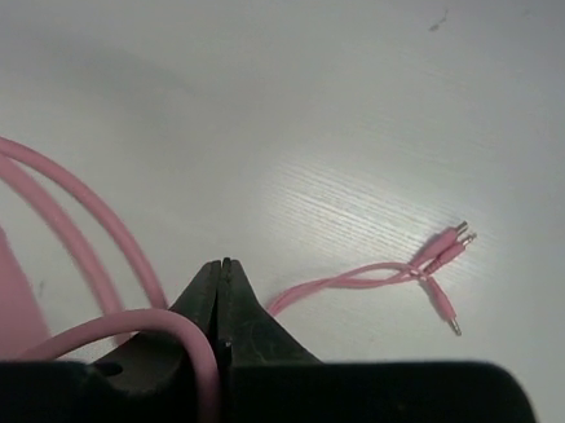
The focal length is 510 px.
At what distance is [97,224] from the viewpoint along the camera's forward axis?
0.379m

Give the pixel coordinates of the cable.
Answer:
(348,278)

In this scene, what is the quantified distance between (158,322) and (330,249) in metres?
0.306

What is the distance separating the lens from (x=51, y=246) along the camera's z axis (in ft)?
1.223

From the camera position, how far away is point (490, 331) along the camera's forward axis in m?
0.395

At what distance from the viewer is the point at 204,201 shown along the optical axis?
0.391 metres

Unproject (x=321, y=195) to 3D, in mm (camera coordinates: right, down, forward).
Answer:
(29, -12, 402)

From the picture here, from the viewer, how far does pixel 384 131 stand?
417mm

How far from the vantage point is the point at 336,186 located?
40.4 cm

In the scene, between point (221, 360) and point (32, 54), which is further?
point (32, 54)

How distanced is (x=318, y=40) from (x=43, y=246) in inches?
10.82

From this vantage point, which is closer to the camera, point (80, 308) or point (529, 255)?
point (80, 308)

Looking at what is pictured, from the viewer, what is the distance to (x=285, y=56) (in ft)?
1.382

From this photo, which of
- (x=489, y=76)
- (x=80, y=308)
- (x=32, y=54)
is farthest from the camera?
(x=489, y=76)

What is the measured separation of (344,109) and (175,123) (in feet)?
0.448

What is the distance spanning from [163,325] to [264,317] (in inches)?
0.77

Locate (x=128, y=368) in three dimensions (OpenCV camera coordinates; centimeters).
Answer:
(-2.2, 2.3, 7.3)

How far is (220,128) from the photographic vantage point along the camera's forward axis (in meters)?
0.404
